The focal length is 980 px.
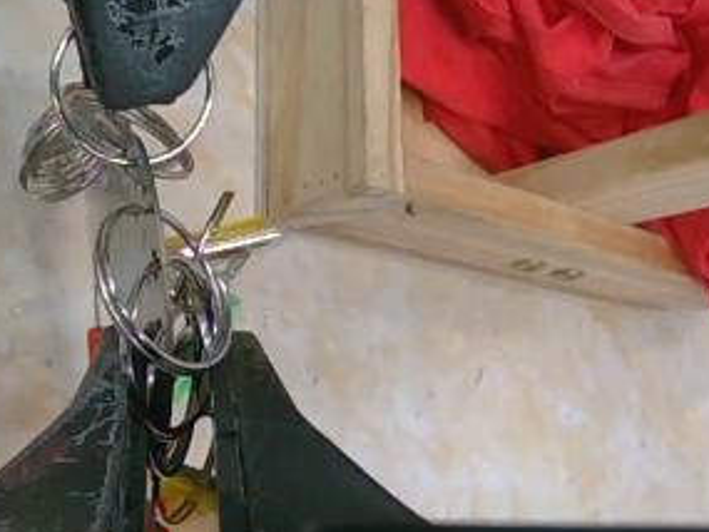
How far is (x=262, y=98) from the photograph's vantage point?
1.084ft

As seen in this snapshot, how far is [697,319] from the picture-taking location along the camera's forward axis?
51.2 centimetres

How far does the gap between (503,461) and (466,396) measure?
0.03 m

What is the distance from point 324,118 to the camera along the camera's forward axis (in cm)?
30.4

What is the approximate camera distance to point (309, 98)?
1.023 feet

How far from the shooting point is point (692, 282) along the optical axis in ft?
1.33

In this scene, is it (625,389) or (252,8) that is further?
(625,389)

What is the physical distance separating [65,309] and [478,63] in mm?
186

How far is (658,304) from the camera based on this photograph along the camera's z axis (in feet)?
1.45

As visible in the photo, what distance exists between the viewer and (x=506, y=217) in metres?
0.33

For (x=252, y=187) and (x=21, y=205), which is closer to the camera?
(x=21, y=205)

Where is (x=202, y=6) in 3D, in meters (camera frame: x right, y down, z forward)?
(-0.019, -0.033, 0.122)

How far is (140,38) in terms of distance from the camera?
121mm

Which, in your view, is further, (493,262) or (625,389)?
(625,389)

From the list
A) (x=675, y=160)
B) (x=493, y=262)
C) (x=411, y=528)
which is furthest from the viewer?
(x=493, y=262)

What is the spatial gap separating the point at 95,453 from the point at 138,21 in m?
0.06

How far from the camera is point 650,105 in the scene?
1.305 feet

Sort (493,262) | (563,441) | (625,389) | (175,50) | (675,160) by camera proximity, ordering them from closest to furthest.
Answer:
(175,50) < (675,160) < (493,262) < (563,441) < (625,389)

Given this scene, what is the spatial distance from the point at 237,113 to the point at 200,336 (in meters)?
0.21

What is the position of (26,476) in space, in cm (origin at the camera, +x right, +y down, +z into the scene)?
(-3.0, 1.9, 8.7)

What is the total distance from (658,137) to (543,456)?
0.14 metres

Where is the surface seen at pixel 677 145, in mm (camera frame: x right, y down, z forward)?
(101, -39, 323)
